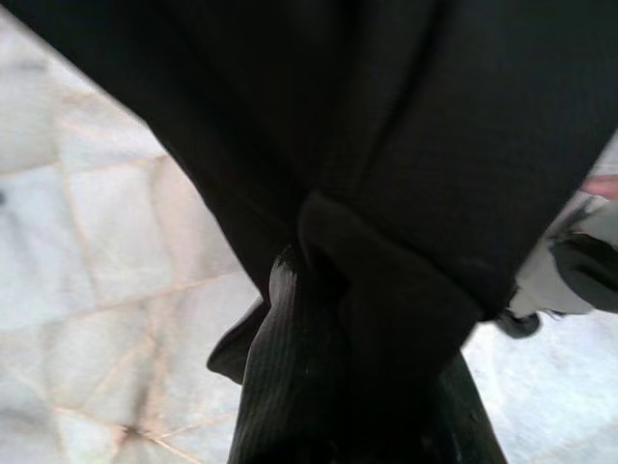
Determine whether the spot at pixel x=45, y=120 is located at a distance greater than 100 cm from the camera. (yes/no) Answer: No
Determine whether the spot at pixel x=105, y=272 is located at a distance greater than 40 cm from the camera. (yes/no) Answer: Yes
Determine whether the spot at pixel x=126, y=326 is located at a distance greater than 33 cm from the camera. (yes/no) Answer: Yes
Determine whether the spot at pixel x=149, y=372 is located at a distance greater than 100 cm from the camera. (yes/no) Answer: No
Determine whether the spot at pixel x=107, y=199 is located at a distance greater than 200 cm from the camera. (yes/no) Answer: No
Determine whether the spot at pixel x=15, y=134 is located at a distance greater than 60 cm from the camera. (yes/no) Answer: Yes
